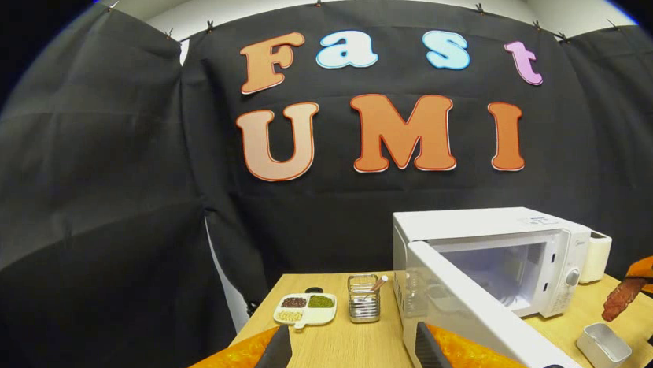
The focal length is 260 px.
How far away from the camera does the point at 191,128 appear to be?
96.2cm

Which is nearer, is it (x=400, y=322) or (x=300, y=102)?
(x=400, y=322)

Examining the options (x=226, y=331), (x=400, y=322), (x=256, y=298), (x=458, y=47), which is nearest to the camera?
(x=400, y=322)

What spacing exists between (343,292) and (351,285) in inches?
5.29

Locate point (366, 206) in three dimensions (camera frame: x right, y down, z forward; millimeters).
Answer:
(137, 88, 855)

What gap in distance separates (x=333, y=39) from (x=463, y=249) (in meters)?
0.96

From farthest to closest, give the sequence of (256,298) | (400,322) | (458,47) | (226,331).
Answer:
(256,298)
(226,331)
(458,47)
(400,322)

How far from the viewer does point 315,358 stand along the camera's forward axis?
375 mm

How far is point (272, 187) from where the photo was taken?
36.74 inches

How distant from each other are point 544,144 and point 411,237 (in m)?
0.88

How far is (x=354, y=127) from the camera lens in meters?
0.84

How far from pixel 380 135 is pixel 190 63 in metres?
0.99

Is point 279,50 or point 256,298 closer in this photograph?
point 279,50

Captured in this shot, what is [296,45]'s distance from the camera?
0.89m

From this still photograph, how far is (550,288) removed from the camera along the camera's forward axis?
0.32m

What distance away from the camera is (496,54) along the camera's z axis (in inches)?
30.12

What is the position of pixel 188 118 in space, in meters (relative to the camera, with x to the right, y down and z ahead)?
(-0.603, -0.346, 0.958)

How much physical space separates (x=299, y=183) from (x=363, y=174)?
0.23 m

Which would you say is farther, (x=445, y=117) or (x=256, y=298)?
(x=256, y=298)

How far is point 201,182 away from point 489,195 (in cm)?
114.6

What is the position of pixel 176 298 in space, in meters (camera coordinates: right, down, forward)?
(-0.557, 0.433, 0.703)

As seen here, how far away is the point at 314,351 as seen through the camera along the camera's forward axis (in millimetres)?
396

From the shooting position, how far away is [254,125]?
91.7 cm
